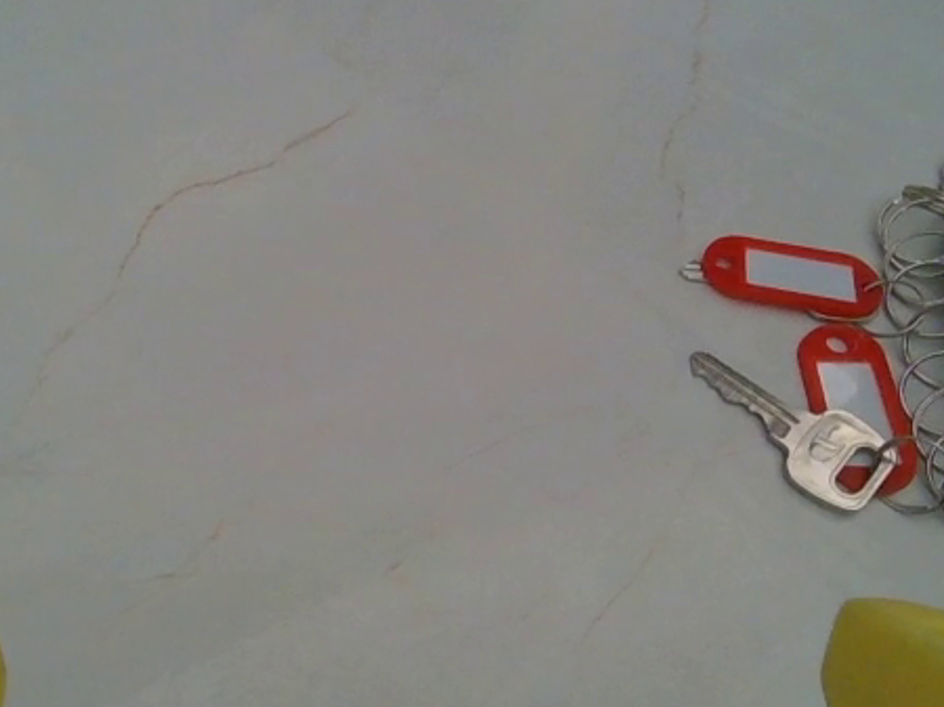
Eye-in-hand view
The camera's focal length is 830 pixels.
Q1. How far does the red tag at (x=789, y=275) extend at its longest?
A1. 49 millimeters

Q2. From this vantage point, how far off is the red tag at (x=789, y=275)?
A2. 227 millimeters

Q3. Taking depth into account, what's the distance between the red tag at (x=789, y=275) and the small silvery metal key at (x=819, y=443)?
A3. 50 millimeters

